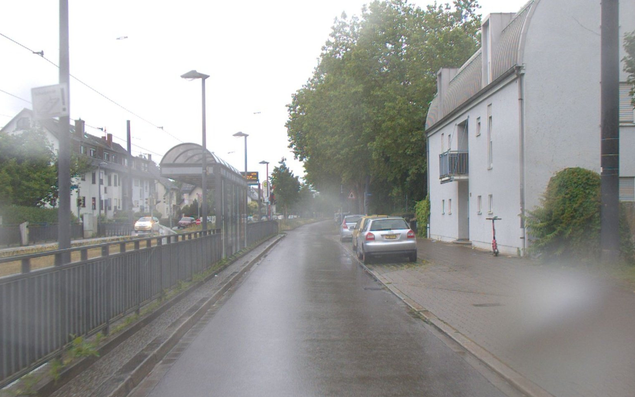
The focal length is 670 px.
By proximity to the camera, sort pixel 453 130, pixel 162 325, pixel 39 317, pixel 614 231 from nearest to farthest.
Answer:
pixel 39 317 < pixel 162 325 < pixel 614 231 < pixel 453 130

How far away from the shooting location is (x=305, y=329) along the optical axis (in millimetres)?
9119

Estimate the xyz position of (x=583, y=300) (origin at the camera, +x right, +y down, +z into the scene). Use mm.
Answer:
(4499, 1642, 11316)

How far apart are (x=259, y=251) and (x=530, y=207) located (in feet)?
34.6

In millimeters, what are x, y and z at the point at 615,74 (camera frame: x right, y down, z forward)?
(7095, -2817, 16012)

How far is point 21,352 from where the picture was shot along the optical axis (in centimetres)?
483

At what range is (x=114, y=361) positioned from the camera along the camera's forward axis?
6.50 meters

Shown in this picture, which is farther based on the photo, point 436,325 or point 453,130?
point 453,130

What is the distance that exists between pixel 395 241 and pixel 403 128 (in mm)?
22339

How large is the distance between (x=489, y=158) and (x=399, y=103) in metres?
16.3

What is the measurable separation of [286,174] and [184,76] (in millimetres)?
57428

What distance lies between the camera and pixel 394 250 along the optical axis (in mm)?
20833

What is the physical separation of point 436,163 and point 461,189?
5722 mm

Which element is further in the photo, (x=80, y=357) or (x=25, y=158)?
(x=25, y=158)

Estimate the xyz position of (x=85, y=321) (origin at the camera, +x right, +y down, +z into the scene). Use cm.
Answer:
(-222, 112, 640)

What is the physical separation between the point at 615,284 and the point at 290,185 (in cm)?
6079

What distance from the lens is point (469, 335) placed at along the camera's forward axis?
866 centimetres

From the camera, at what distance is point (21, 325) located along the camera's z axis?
15.9ft

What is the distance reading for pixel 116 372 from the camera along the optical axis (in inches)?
239

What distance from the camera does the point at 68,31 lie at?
638cm

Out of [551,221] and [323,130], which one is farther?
[323,130]

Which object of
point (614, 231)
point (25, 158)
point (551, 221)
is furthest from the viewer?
point (25, 158)

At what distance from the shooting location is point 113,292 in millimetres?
7307
